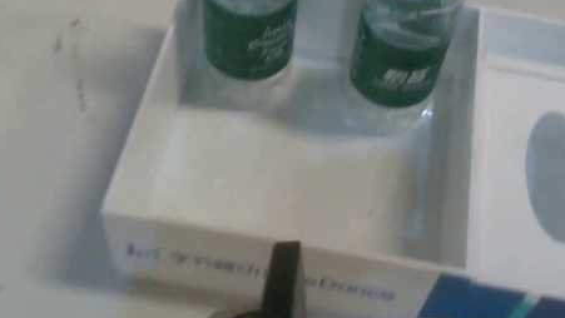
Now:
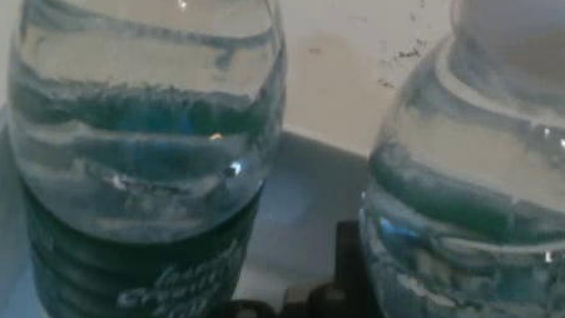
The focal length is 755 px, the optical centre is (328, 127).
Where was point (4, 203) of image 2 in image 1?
[189, 23]
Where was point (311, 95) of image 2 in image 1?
out of view
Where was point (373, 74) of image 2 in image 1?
out of view
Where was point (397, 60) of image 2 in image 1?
out of view
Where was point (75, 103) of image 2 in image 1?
out of view
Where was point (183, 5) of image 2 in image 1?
out of view
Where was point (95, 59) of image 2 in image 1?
out of view
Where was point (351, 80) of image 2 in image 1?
out of view
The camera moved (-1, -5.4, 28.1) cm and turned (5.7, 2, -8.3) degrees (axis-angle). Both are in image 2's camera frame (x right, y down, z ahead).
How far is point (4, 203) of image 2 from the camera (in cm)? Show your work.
Match in image 1: (189, 23)
Lens distortion: small
Corrected for the turn = (189, 23) rotated by (-5.7, -2, 8.3) degrees = (174, 77)
Shift in x = 174 - 4 = 170 px
Pixels from centre = 174 - 328 = -154 px
Depth = (focal length · move right - pixels from centre · move ahead) / shift = (755 · (-1) - (-154) · 28.1) / 170 = (-755 - (-4327.4)) / 170 = 3572.4 / 170 = 21.0 cm
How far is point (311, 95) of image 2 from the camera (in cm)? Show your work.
Match in image 1: out of view, so can't triangulate
Depth by eye ≈ 33.9 cm
